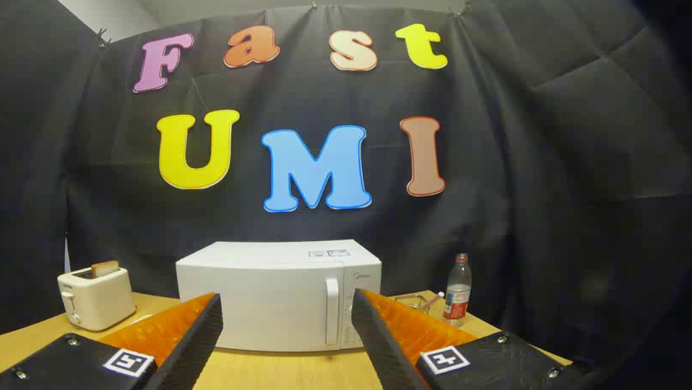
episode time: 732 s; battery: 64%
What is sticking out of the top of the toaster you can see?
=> A slice of something that looks like bread is sticking out of the top of the toaster.
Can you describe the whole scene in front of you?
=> I see a wooden table with a few kitchen items on it, set up in front of a dark cloth backdrop with large colorful letters. A microwave sits in the middle, with a toaster on the left and a plastic bottle on the right. My two orange gripper fingers reach in from the bottom of the view.
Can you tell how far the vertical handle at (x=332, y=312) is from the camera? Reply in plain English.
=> Depth: 48.7 cm.
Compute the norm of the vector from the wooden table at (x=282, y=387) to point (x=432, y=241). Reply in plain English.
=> Roughly 68.1 cm in a straight line.
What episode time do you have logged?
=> The episode time is 732 s.
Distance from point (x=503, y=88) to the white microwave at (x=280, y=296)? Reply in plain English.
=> It's about 108.6 cm.
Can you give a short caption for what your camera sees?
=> Gripper facing a tabletop kitchen setup
